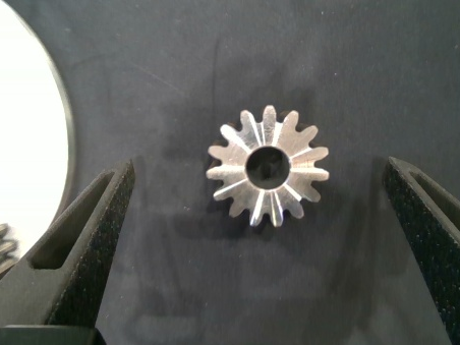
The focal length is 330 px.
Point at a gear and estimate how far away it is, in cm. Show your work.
Pixel: (268, 172)
Endpoints: (265, 213), (270, 106)
Size in the image = √((270 − 265)² + (213 − 106)²) = 107 px
Real size ≈ 3.7 cm
Depth = focal length × real size / size in the image = 330 × 3.7 / 107 = 11.4 cm
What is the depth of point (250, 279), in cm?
14.9
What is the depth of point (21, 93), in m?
0.128
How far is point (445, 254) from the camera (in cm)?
8.8
